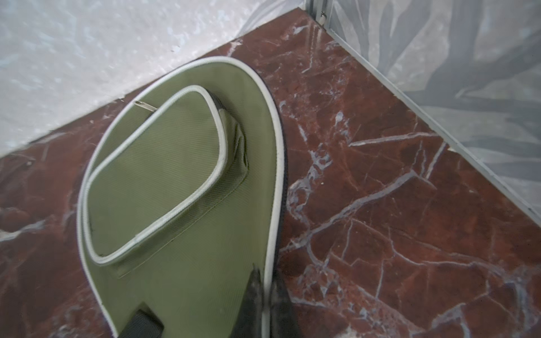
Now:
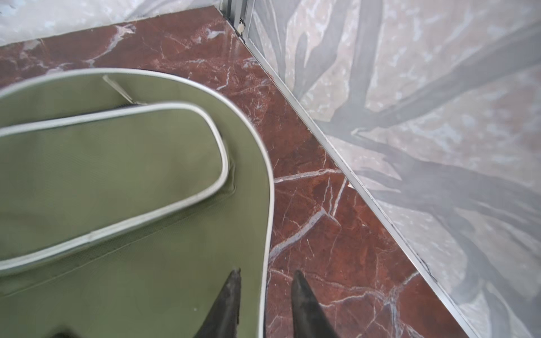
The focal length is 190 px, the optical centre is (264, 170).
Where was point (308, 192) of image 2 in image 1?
[394, 154]
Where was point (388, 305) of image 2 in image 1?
[511, 284]
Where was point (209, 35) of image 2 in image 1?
[295, 32]
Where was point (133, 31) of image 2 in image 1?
[241, 43]
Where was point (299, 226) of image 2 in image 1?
[383, 185]
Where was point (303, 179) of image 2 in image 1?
[388, 143]
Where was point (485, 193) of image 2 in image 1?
out of view
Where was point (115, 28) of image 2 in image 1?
[230, 43]
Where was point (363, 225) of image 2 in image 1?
[471, 191]
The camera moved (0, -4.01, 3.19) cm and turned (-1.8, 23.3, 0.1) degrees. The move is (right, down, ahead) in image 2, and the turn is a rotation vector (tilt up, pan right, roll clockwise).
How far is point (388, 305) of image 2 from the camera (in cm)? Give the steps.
Match in image 1: (511, 284)
Lens distortion: small, but non-square pixels can throw off triangulation
Depth by eye ≈ 16.8 cm
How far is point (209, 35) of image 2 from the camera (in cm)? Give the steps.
Match in image 1: (295, 32)
Lens distortion: small, but non-square pixels can throw off triangulation
Depth by eye ≈ 21.8 cm
